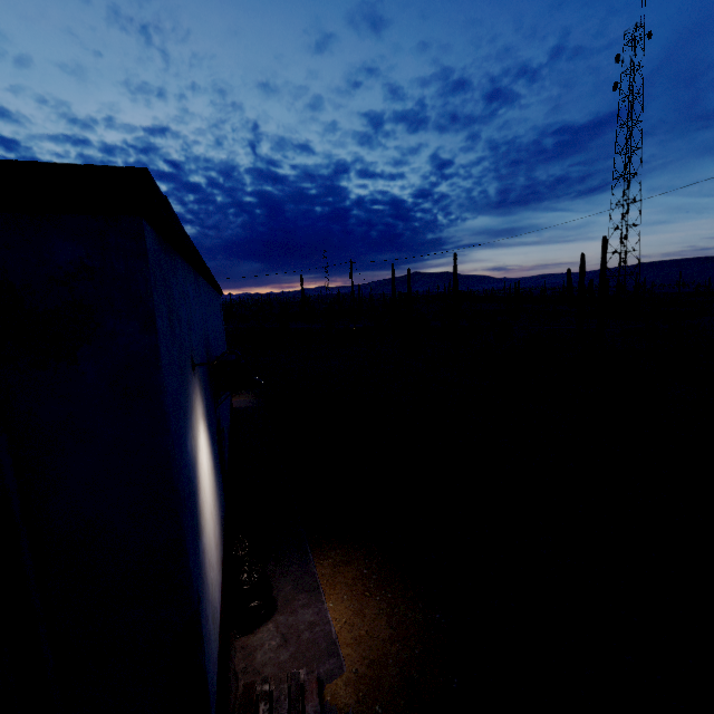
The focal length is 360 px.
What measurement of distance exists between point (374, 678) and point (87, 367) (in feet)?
14.5

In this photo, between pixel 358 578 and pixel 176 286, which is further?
pixel 358 578

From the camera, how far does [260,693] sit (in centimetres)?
380

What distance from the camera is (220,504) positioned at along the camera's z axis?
539 cm

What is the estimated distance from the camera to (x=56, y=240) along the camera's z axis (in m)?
2.14

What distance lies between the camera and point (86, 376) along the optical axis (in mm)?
2271

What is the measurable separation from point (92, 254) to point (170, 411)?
1.11 meters

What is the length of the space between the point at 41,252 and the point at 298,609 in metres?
5.15

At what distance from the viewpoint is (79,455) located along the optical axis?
2312 millimetres

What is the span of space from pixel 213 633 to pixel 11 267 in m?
3.51

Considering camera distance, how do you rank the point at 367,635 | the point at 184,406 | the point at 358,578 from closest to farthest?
the point at 184,406 → the point at 367,635 → the point at 358,578

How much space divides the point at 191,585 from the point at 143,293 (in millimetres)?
2128

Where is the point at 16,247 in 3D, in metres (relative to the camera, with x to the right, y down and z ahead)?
(-1.99, -0.64, 2.08)

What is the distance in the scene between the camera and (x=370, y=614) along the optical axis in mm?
4879

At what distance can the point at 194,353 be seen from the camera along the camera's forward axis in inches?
167

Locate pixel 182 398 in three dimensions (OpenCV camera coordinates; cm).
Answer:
(-150, 36, 307)

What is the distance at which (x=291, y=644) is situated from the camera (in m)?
4.48

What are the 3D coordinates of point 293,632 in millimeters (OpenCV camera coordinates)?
(-821, 3581, 4648)

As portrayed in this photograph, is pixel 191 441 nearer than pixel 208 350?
Yes

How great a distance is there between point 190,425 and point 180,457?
0.69m

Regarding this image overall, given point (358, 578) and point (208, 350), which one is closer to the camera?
point (358, 578)

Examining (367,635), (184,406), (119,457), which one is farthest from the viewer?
(367,635)

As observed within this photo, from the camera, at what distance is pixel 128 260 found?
2.27 metres
